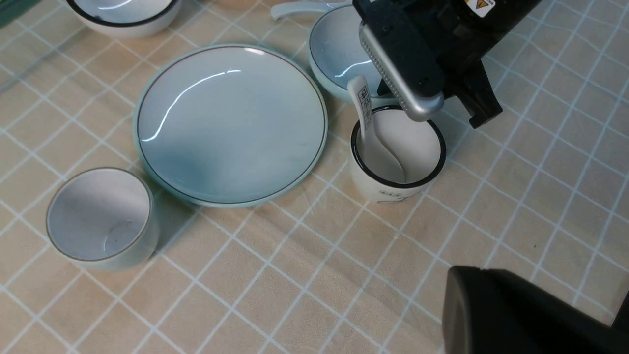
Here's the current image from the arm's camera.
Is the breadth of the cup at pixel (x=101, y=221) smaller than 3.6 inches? Yep.
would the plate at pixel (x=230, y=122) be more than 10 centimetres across Yep.
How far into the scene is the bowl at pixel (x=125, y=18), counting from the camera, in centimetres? Approximately 45.6 centimetres.
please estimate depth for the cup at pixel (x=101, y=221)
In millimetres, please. Approximately 369 millimetres.
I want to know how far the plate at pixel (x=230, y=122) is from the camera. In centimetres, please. Approximately 43.8 centimetres.
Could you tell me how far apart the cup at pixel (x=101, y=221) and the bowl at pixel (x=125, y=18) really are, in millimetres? Approximately 219 millimetres.
